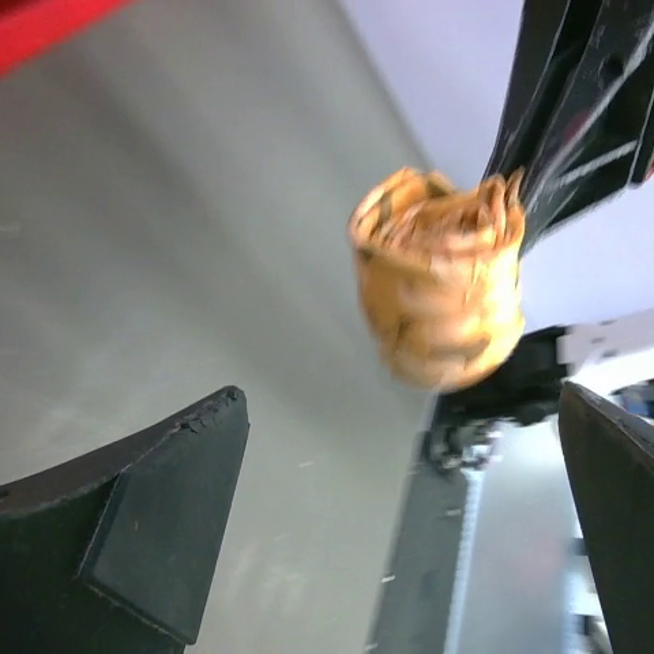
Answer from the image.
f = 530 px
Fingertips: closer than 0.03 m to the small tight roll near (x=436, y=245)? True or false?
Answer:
False.
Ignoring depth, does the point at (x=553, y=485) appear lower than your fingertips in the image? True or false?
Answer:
True.
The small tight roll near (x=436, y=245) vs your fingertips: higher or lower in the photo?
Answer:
Higher.
